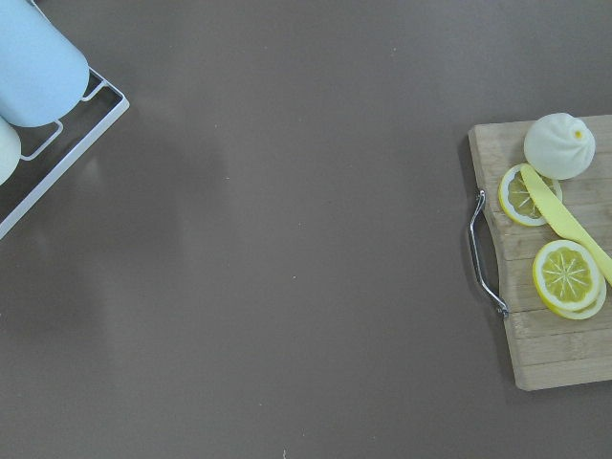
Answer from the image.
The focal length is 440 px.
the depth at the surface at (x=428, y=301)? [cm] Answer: About 39.2 cm.
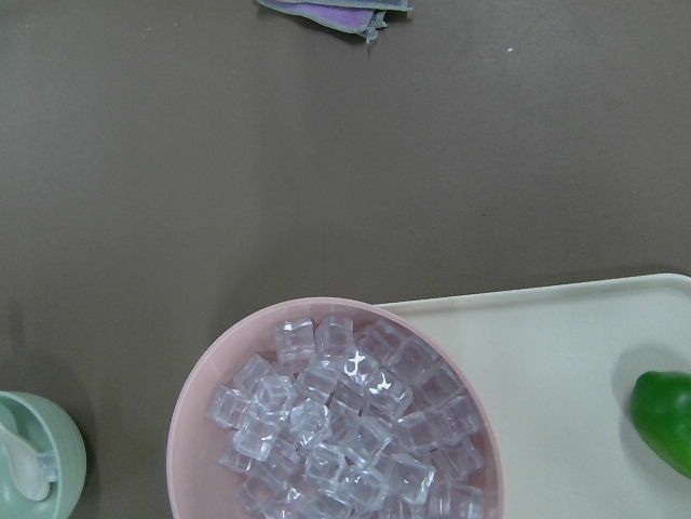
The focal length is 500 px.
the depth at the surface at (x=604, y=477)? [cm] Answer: About 32.6 cm.
